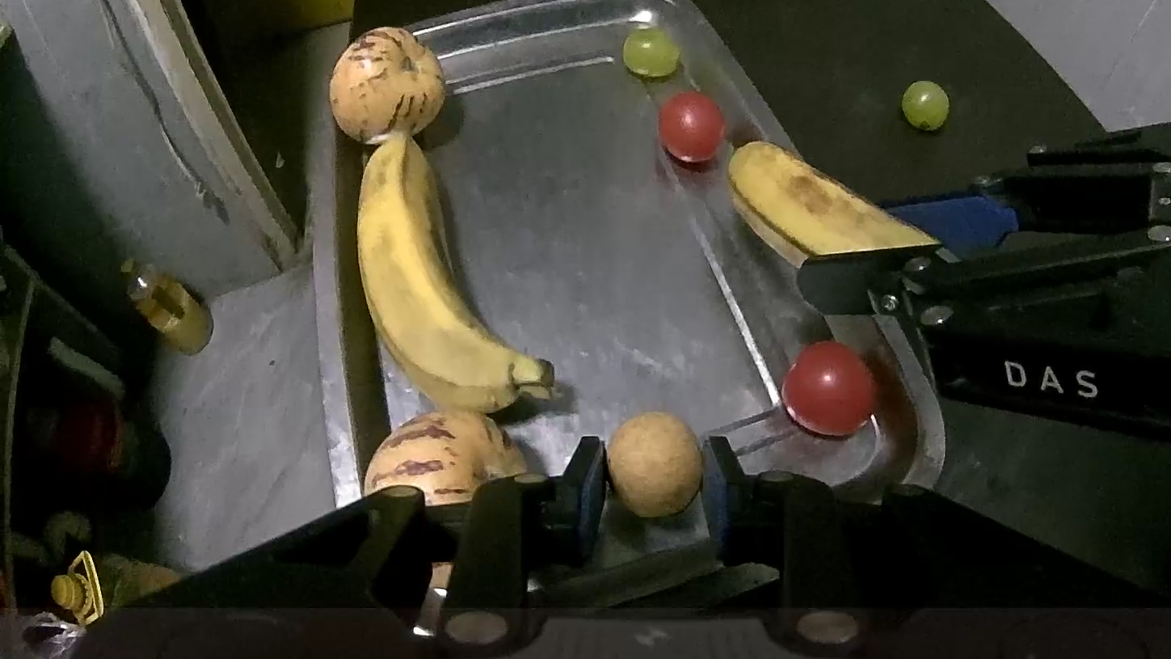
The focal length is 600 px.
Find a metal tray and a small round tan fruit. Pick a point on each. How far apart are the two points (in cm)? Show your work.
Metal tray: at (566, 250), depth ~ 23.7 cm
Small round tan fruit: at (654, 463), depth ~ 15.0 cm
Gap across the image ~ 7.2 cm
Depth gap = 23.7 - 15.0 = 8.7 cm
Distance = sqrt(gap across the image**2 + depth gap**2) = sqrt(7.2**2 + 8.7**2) = 11.3 cm
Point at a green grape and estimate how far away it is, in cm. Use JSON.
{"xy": [650, 52], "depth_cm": 27.7}
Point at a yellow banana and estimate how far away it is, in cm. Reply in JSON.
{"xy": [412, 274], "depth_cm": 18.7}
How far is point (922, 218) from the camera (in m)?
0.180
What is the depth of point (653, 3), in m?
0.310
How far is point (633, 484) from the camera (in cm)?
15.0
